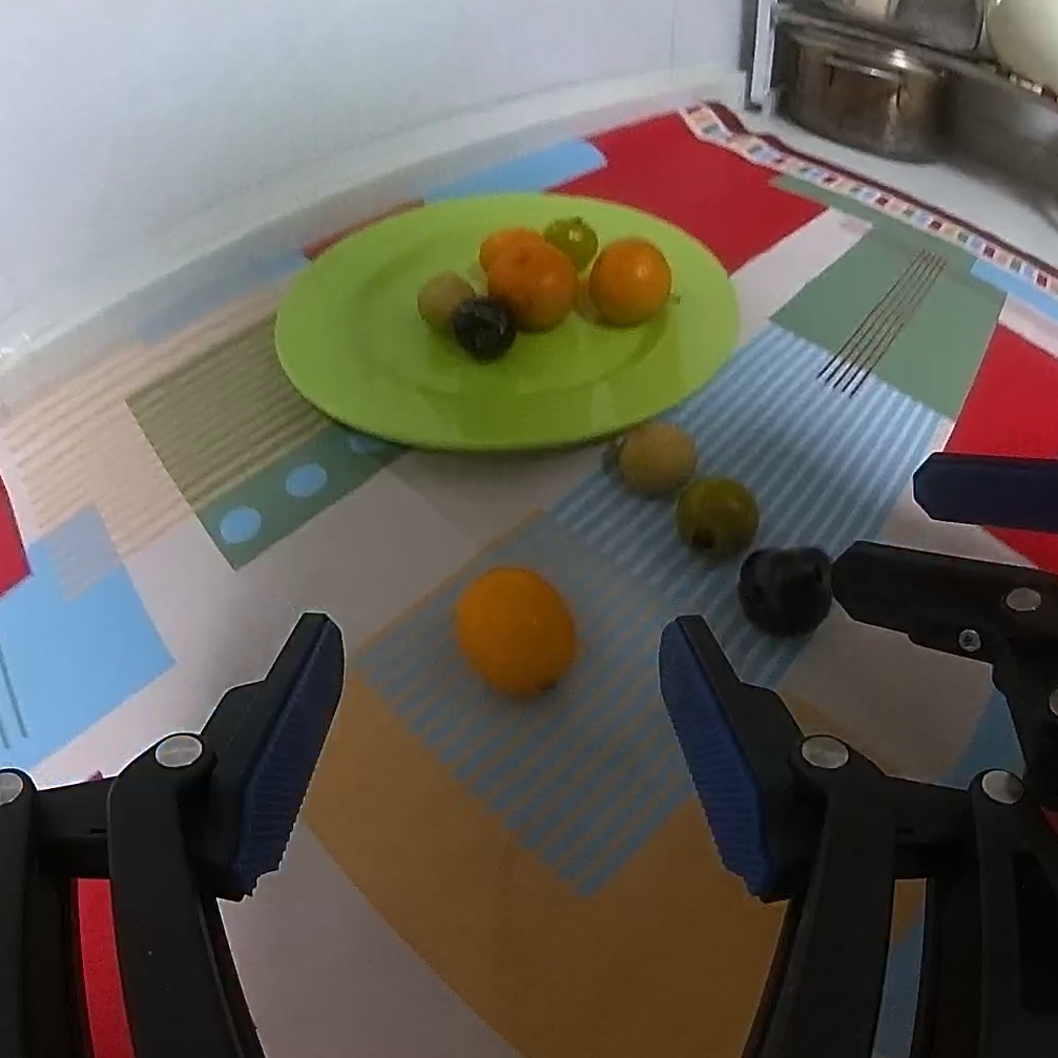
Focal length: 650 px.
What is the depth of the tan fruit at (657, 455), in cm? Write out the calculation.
Real span ≈ 2.9 cm
Edges: (625, 488), (683, 430)
Span in pixels = √((683 - 625)² + (488 - 430)²) = 82 px
Distance = focal length × real span / span in pixels = 650 × 2.9 / 82 = 23.0 cm
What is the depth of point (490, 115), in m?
0.405
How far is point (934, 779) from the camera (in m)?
0.144
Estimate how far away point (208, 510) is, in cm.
23.7
